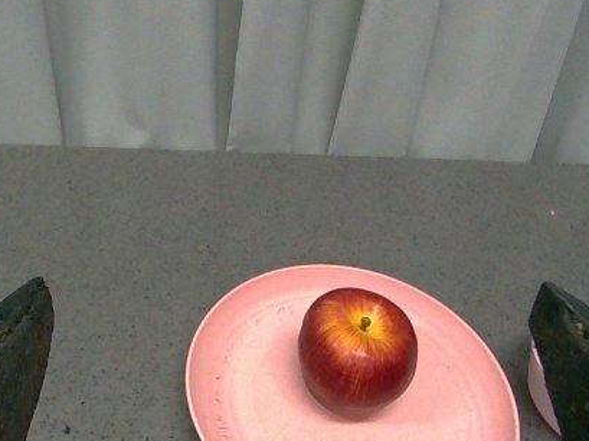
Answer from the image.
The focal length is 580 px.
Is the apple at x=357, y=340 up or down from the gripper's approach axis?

You'd move down.

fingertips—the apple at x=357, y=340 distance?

I'd put it at 280 mm.

